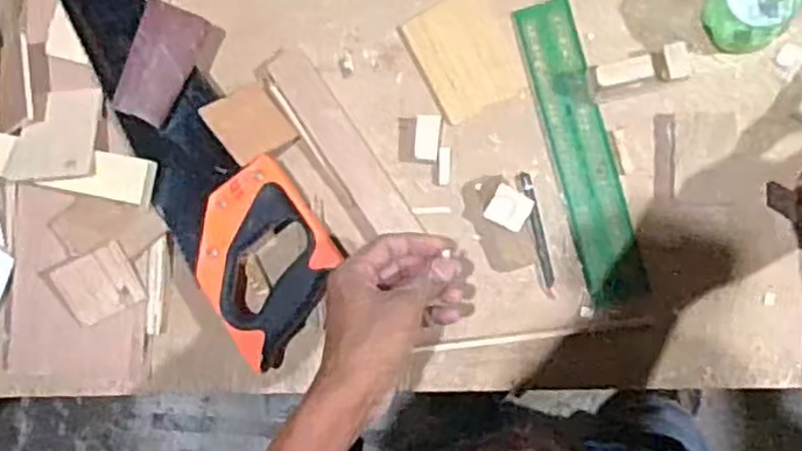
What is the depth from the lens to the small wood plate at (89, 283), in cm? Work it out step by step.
Edge pixels: (61, 302), (134, 265)
Actual span parallel to the image plane ≈ 7.1 cm
Span in the image = √((134 − 61)² + (302 − 265)²) = 82 px
Focal length ≈ 770 px
Depth = focal length × actual span ÷ span in the image = 770 × 7.1 ÷ 82 = 66.7 cm
